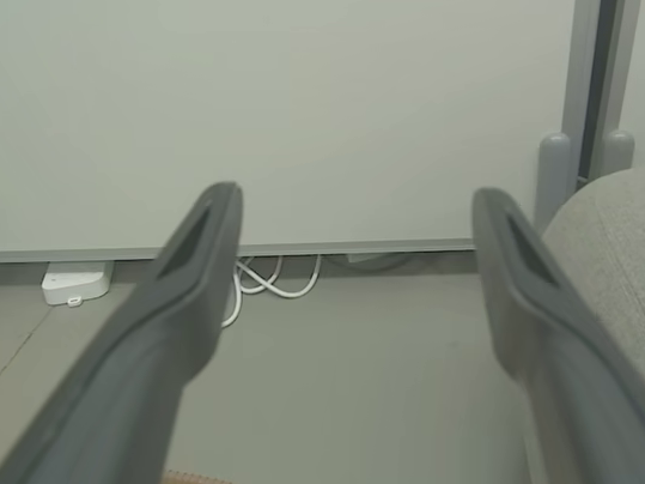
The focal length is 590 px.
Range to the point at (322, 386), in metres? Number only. 0.751
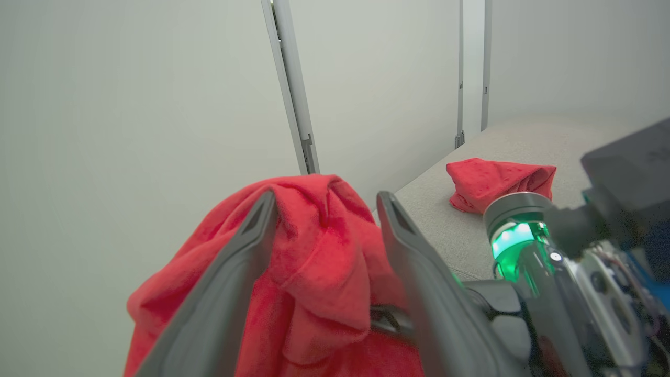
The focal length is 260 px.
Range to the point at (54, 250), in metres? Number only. 0.404
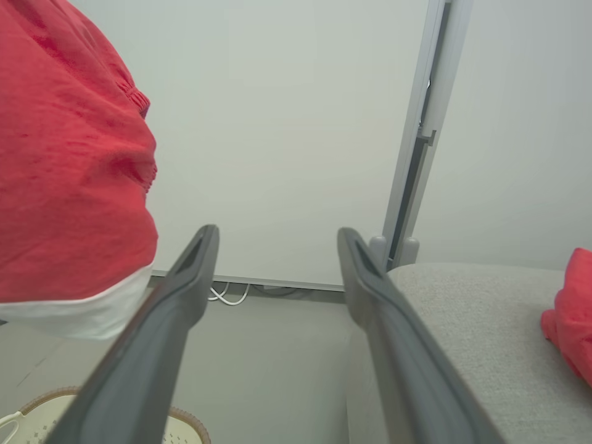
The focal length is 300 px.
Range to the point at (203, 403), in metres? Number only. 0.588
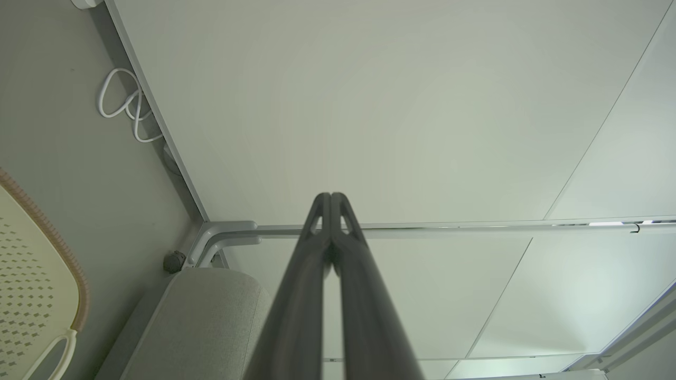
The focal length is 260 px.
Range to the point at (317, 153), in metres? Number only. 0.719
